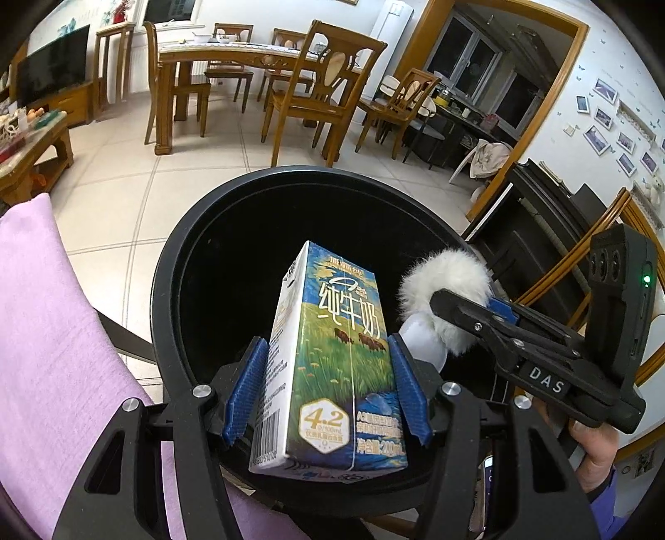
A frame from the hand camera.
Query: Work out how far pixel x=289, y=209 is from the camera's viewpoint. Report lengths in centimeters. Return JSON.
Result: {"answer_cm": 22.9}
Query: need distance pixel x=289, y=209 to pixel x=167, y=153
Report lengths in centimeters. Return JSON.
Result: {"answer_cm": 174.3}
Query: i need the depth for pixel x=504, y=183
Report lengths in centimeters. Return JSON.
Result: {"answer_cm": 127.7}
